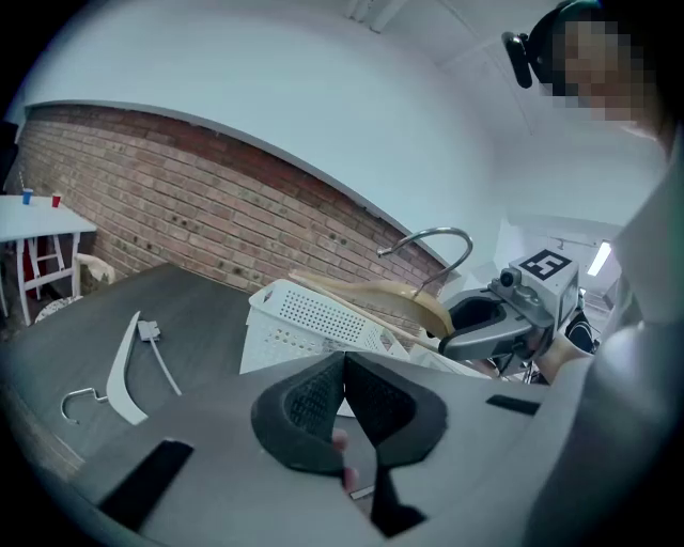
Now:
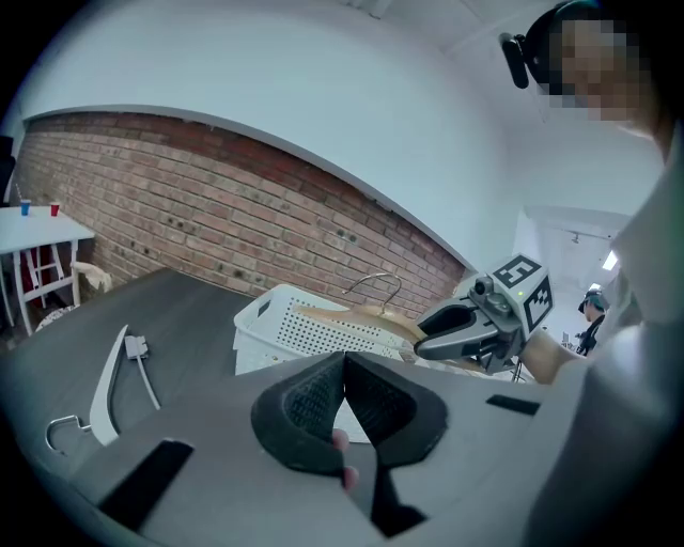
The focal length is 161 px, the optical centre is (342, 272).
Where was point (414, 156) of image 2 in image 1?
[401, 168]
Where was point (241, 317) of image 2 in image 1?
[253, 298]
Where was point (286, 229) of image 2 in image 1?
[283, 231]
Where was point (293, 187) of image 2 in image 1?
[290, 193]
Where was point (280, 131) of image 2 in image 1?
[281, 143]
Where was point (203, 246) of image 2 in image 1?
[205, 244]
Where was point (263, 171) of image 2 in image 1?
[264, 177]
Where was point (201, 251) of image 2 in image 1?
[203, 249]
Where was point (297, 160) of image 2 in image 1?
[295, 169]
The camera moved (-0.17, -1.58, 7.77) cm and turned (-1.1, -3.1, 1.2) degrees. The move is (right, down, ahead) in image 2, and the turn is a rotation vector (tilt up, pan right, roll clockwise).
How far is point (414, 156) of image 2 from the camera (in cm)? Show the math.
Same point in image 1: (401, 168)
Lens distortion: too large to triangulate
Depth: about 67.5 cm
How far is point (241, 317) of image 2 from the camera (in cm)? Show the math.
Same point in image 1: (253, 298)
Lens distortion: too large to triangulate
Depth: about 20.1 cm
